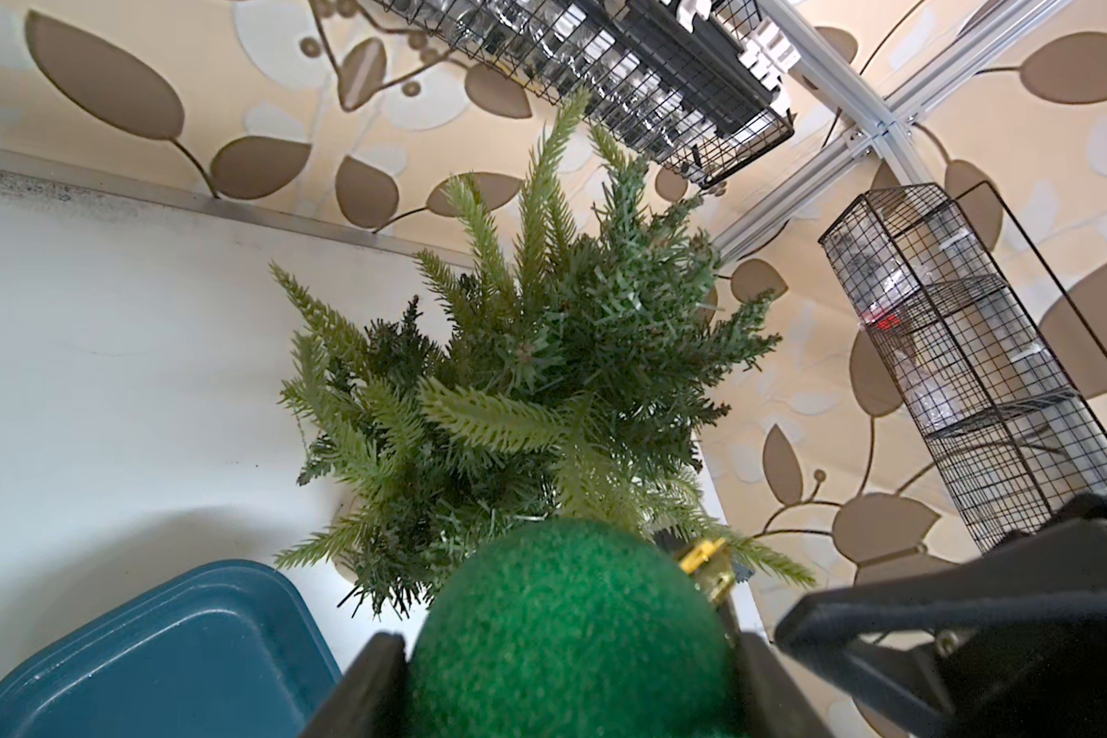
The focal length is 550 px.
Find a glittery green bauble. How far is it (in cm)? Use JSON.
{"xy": [571, 719], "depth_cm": 7.0}
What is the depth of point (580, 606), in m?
0.077
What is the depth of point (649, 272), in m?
0.201
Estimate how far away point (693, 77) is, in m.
0.373
